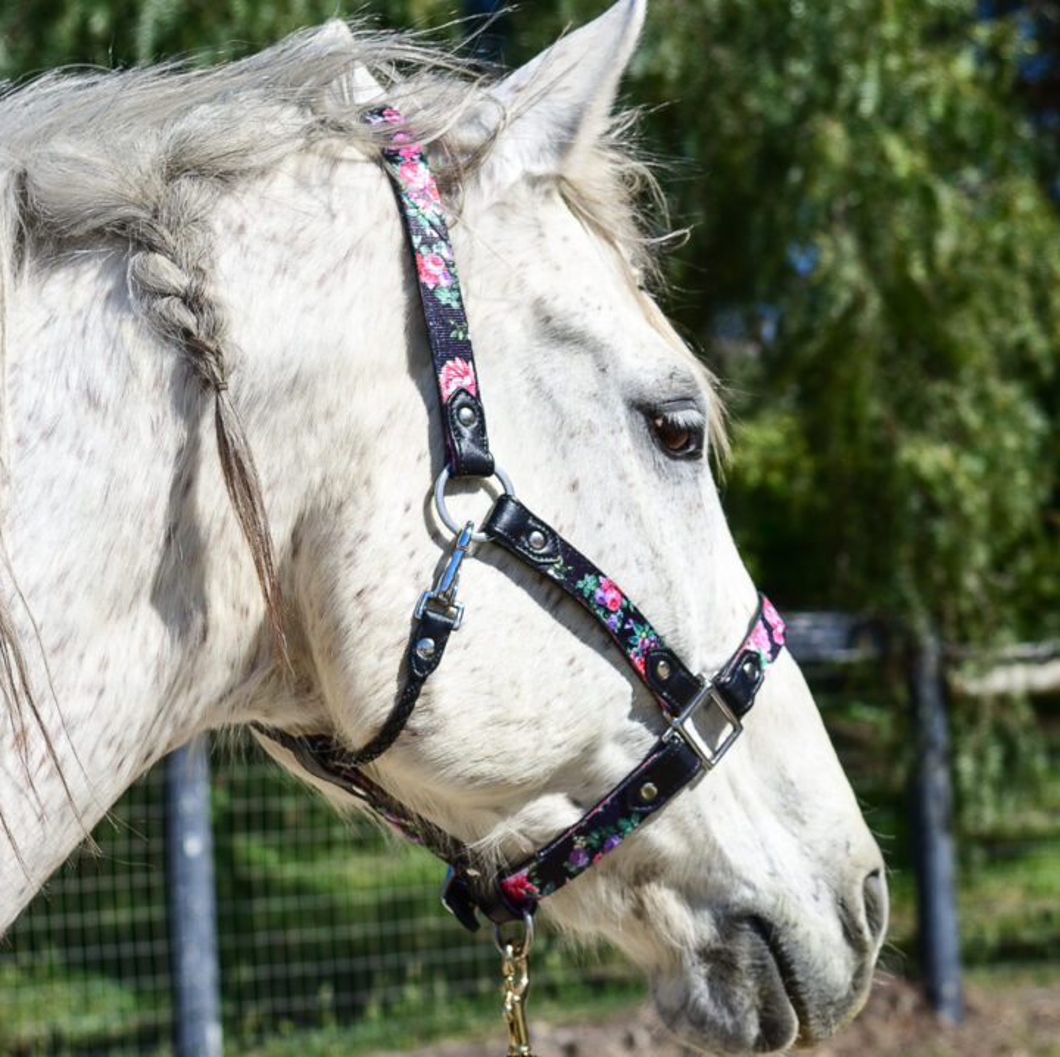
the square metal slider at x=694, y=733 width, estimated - 4.3 centimeters
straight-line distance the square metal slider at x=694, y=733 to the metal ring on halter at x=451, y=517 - 20.5 centimeters
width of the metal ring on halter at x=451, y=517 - 4.5 centimeters
